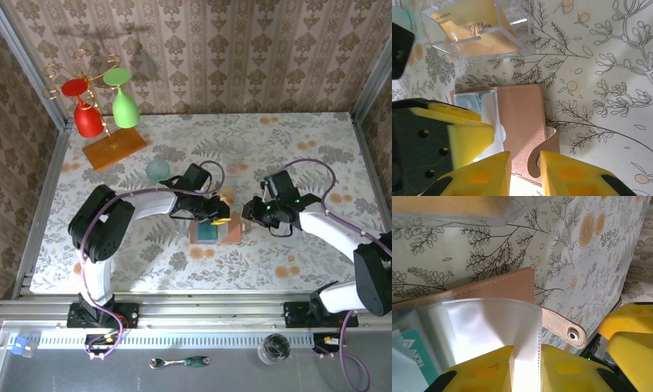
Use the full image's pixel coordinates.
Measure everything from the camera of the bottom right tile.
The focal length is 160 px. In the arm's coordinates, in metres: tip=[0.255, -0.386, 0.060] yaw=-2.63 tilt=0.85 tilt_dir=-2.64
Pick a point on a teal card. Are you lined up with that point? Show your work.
Teal card: at (411, 353)
Going straight down, the gripper lands at: (526, 352)
Offset right in the image ≈ -0.047 m
Offset up in the image ≈ 0.018 m
Image right, in the arm's axes = (cos(yaw), sin(yaw)) = (cos(-2.63), sin(-2.63)) = (-0.872, -0.490)
Image up, in the arm's axes = (-sin(yaw), cos(yaw)) = (0.490, -0.872)
Move = offset right × image right + offset up × image up = -0.047 × (-0.872, -0.490) + 0.018 × (0.490, -0.872) = (0.050, 0.007) m
Target = tip + move = (0.255, -0.386) + (0.050, 0.007) = (0.305, -0.379) m
Length of the move = √(0.050² + 0.007²) = 0.050 m
Lined up (within 0.02 m)? 0.050 ≥ 0.02, so no
